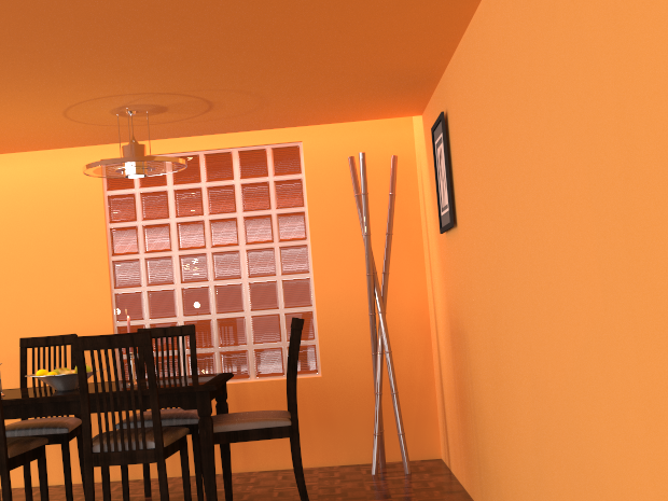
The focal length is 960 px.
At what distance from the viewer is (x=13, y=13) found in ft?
8.53

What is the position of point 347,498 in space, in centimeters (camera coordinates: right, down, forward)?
(6, 107, 413)

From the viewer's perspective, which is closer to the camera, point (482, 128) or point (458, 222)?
point (482, 128)

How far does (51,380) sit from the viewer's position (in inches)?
150

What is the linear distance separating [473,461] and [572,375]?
1.75 meters

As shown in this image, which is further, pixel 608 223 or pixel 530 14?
pixel 530 14

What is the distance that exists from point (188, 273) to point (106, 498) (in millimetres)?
1589

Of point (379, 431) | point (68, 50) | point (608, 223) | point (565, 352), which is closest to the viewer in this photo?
point (608, 223)

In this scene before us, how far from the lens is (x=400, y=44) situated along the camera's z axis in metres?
3.33

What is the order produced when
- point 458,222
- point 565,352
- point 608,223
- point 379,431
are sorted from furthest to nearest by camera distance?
point 379,431 → point 458,222 → point 565,352 → point 608,223

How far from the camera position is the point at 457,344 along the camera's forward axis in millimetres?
4050

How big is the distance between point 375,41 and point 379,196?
1850 mm

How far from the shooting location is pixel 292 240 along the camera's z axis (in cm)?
505

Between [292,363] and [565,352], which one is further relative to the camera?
[292,363]

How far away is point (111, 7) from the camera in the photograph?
263 cm

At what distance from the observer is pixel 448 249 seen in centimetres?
408

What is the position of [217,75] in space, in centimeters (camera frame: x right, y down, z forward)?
(-43, -64, 351)

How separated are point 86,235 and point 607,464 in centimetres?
363

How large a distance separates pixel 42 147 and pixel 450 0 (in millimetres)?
2423

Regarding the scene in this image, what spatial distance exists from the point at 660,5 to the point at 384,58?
2057 millimetres

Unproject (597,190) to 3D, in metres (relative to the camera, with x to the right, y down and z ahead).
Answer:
(0.51, -0.12, 1.89)

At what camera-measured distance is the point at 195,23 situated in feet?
9.37

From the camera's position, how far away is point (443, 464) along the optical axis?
480 centimetres
